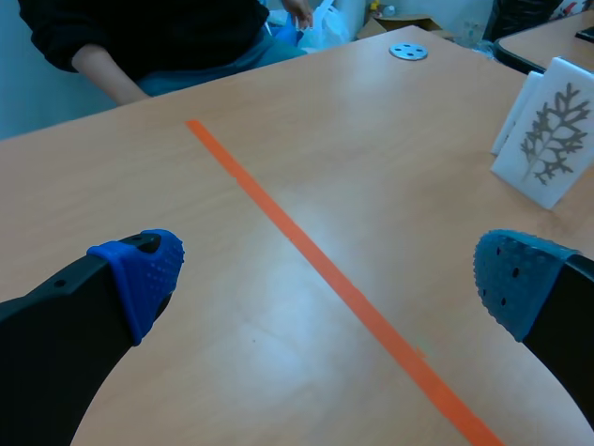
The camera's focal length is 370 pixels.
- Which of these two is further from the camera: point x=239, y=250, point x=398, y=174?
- Point x=398, y=174.
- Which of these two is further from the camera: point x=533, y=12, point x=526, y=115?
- Point x=533, y=12.
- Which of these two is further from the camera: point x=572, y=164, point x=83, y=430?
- Point x=572, y=164.
